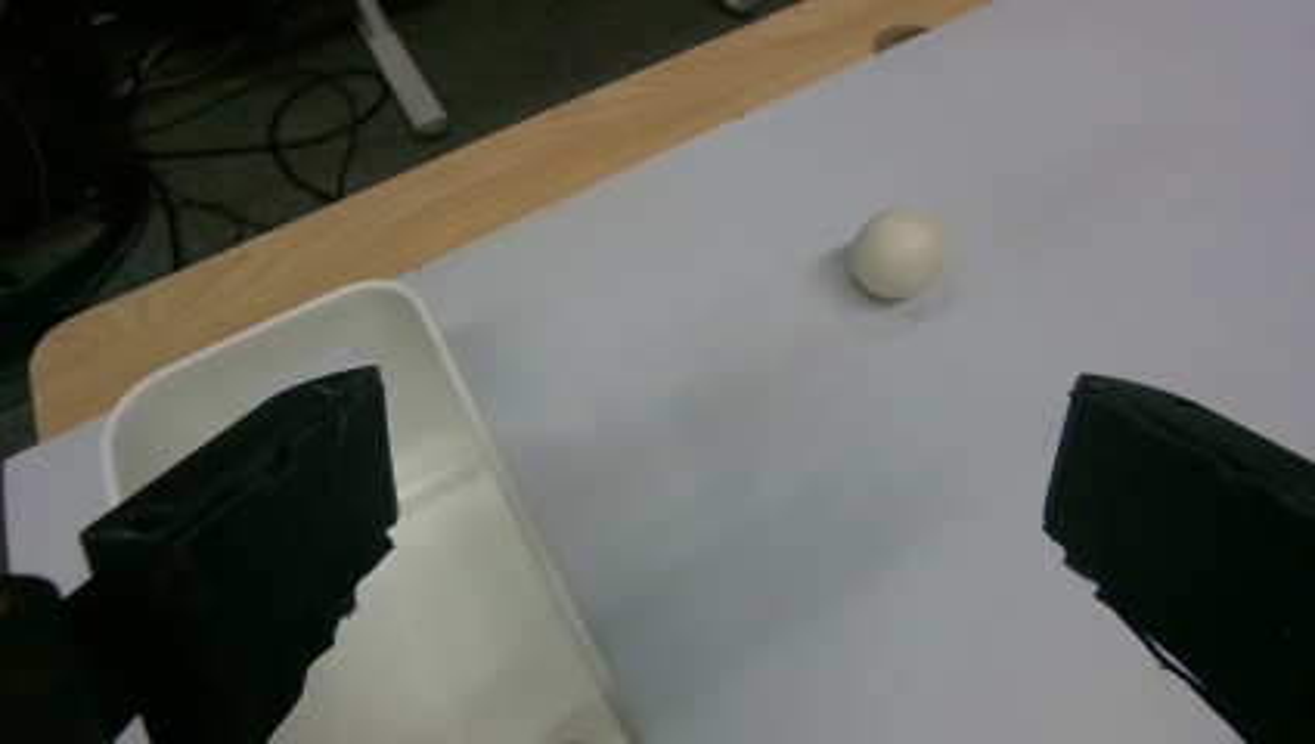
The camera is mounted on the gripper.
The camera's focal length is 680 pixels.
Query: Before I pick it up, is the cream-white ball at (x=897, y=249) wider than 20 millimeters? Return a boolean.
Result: true
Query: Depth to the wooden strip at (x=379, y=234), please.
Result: Close to 38.8 centimeters.
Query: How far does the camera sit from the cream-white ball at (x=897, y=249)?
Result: It's roughly 28.9 centimeters from the lens.
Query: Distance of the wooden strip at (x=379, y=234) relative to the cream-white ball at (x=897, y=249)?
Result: Approximately 28.3 centimeters.
